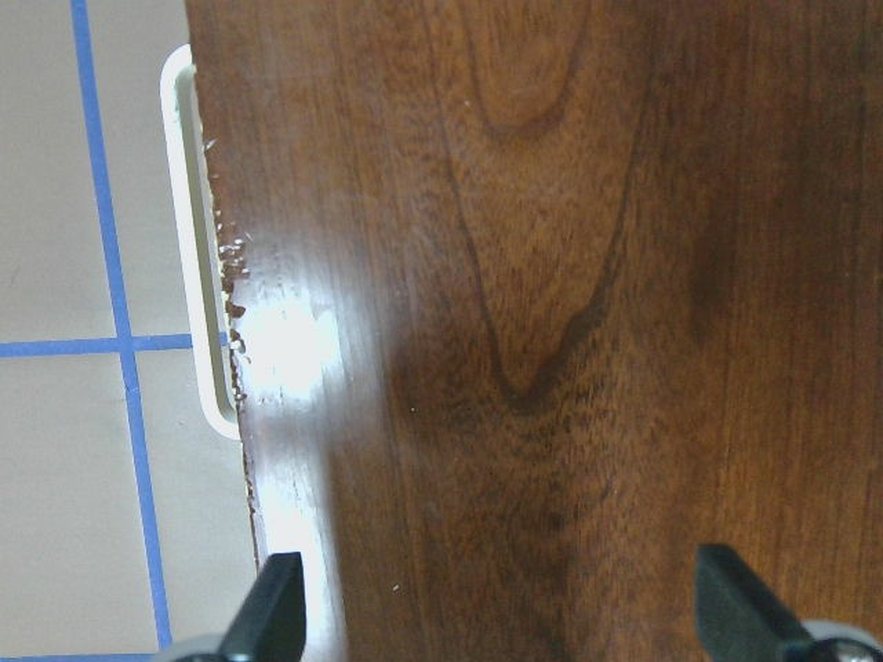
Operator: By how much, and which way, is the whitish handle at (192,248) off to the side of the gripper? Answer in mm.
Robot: left 135 mm
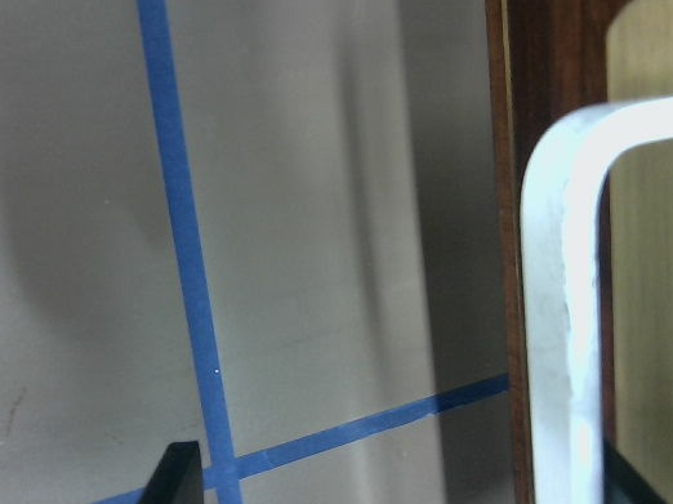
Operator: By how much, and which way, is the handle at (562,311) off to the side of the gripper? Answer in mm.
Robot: right 34 mm
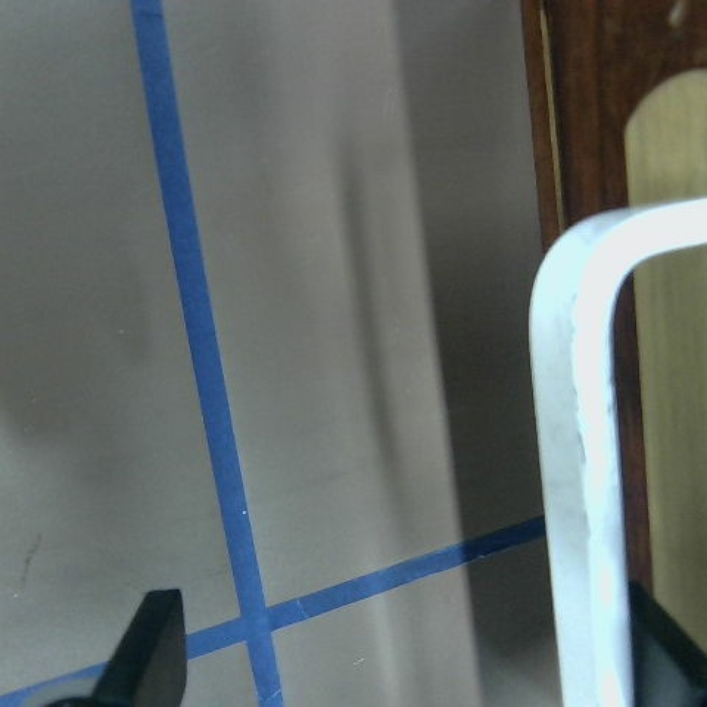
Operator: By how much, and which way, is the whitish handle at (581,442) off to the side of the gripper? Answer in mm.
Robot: right 34 mm
